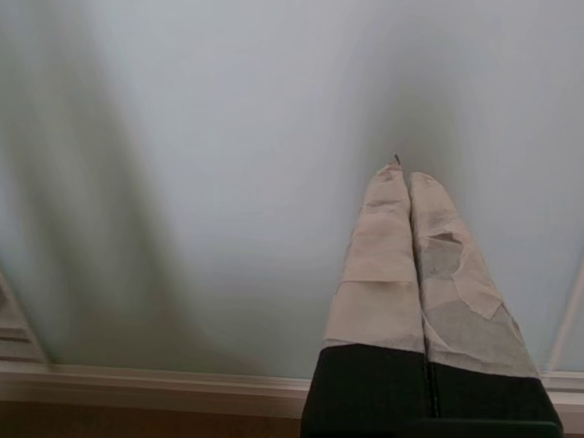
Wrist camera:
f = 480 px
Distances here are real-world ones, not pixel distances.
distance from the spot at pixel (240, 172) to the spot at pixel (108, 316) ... 33.8cm.
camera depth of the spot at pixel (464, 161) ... 51.1cm.
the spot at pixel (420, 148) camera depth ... 51.1cm.
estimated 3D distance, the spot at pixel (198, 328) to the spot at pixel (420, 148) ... 42.6cm.
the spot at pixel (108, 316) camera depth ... 75.1cm.
